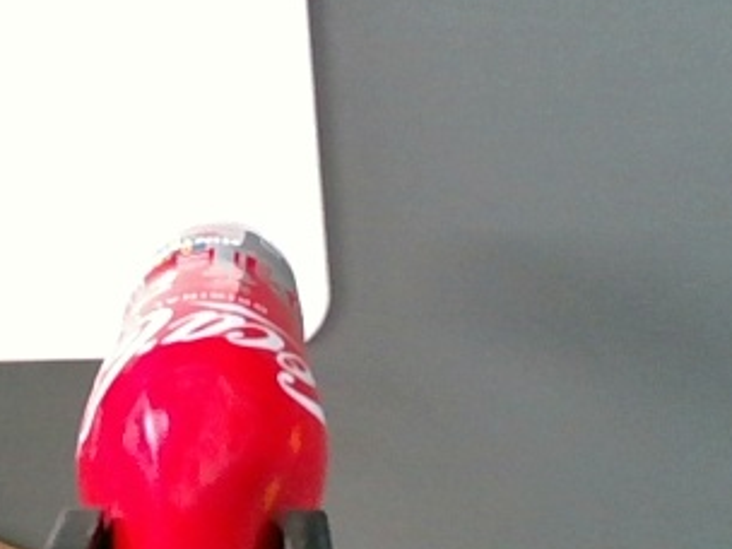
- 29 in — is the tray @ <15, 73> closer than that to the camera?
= Yes.
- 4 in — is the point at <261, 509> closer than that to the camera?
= No.
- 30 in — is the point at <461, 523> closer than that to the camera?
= Yes.
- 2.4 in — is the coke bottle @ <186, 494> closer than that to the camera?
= No.
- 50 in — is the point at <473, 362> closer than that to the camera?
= Yes.
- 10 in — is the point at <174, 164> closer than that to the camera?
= No.
